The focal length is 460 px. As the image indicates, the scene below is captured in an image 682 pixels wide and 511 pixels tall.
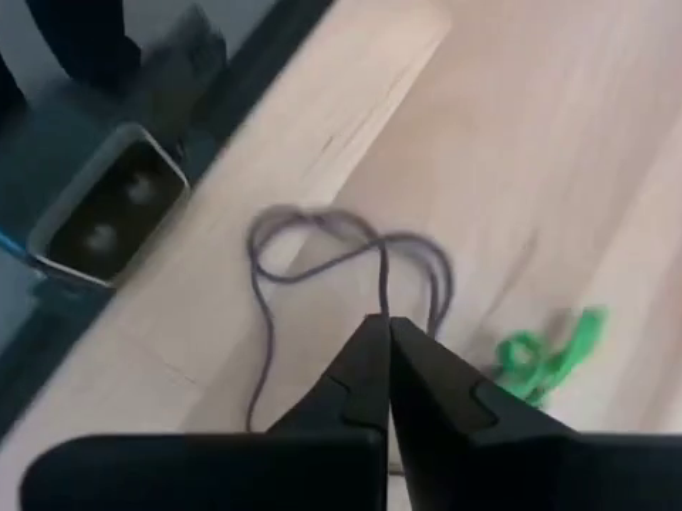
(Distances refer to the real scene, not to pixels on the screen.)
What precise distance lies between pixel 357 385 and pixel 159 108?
10.0cm

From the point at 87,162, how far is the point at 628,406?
181 millimetres

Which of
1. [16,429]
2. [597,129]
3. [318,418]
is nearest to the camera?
[318,418]

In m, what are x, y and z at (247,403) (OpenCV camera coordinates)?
(-0.030, 0.048, 0.151)

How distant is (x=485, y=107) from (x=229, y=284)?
115 millimetres

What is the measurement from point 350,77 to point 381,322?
0.109 metres

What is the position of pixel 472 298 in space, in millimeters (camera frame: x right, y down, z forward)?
(46, 15, 160)

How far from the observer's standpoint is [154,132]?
0.405 feet

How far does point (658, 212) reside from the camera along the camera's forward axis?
0.169m

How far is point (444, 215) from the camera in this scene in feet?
0.542

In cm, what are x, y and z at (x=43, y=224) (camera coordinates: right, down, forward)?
(-7.0, -0.7, 10.9)

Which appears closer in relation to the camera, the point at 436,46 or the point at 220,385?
the point at 220,385

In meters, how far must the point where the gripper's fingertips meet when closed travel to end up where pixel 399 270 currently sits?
0.054

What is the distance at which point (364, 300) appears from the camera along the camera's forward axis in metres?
0.158

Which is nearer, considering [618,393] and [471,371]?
[471,371]

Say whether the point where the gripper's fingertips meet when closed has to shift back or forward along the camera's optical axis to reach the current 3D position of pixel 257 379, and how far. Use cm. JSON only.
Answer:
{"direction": "forward", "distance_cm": 4.3}

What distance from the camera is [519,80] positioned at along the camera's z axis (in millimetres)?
176

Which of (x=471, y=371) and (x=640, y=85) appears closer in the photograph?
(x=471, y=371)

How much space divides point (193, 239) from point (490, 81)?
0.411ft

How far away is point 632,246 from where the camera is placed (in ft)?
0.544

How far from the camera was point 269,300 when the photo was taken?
0.157 meters

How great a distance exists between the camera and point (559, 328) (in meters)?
0.159

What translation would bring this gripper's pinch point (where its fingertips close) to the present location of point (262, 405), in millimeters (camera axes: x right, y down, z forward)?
(-37, 30, 42)

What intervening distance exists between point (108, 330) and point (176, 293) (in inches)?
0.98

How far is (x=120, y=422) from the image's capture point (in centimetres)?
14.8

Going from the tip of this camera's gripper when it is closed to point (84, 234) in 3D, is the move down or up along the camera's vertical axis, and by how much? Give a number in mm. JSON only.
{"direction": "up", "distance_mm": 24}

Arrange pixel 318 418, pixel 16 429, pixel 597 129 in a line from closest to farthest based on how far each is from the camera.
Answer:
pixel 318 418 → pixel 16 429 → pixel 597 129
